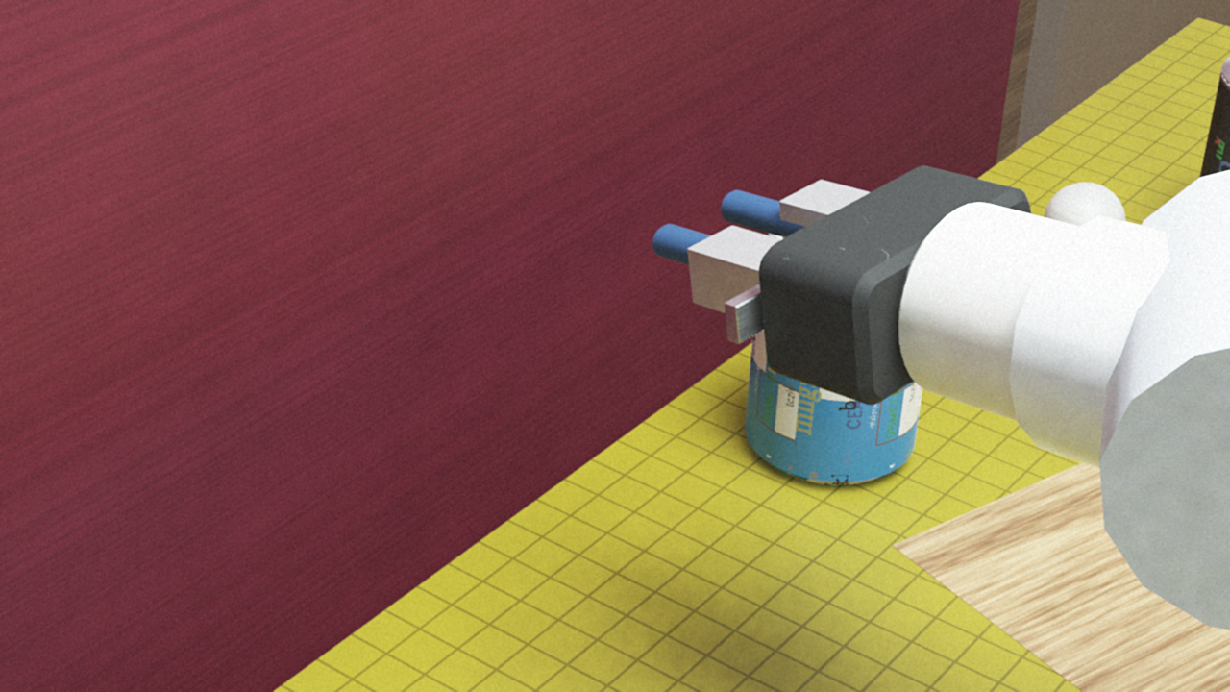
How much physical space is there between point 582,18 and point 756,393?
241 millimetres

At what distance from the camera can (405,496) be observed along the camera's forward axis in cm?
110.2

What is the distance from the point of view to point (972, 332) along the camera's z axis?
0.68m

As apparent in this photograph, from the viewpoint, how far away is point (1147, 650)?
0.87m

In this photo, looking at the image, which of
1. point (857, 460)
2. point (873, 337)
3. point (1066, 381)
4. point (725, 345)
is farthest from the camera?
point (725, 345)

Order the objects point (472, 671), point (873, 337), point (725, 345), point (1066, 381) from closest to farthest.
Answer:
point (1066, 381), point (873, 337), point (472, 671), point (725, 345)

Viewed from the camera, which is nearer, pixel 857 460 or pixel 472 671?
pixel 472 671

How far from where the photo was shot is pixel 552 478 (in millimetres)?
1218

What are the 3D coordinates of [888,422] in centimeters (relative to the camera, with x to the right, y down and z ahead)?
(12.0, 3.4, 94.0)

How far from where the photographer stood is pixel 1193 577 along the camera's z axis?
2.009 ft

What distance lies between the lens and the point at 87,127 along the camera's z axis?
83.2 centimetres

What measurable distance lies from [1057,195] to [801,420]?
0.27 meters

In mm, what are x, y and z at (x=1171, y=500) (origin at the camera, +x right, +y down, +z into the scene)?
(156, 43, 601)

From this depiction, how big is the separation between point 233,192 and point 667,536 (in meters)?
0.24

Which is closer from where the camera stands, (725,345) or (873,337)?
(873,337)

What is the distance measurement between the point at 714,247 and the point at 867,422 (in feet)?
0.68

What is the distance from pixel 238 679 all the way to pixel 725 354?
0.42m

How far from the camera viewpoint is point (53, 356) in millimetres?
860

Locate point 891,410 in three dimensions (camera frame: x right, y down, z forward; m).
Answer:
(0.121, 0.028, 0.937)

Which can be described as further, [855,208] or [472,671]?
[472,671]

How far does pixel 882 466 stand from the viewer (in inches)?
37.48

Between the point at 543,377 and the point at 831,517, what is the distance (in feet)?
0.91

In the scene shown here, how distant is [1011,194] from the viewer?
0.73 metres
